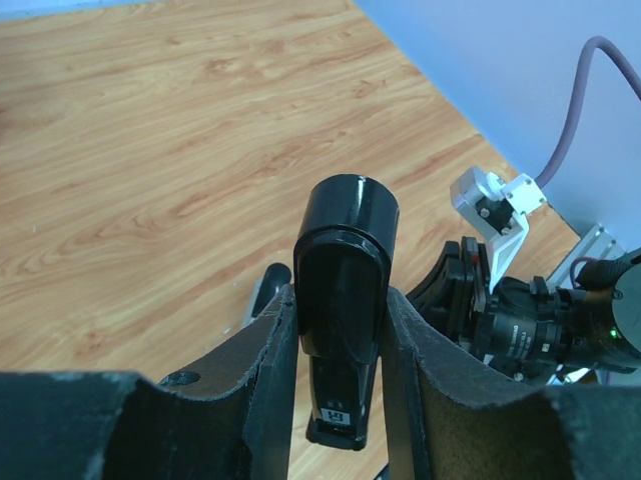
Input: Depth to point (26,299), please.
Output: 418 mm
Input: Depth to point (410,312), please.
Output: 115 mm
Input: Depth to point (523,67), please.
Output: 722 mm
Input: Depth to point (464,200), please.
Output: 275 mm
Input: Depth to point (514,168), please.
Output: 763 mm
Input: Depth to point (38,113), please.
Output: 519 mm
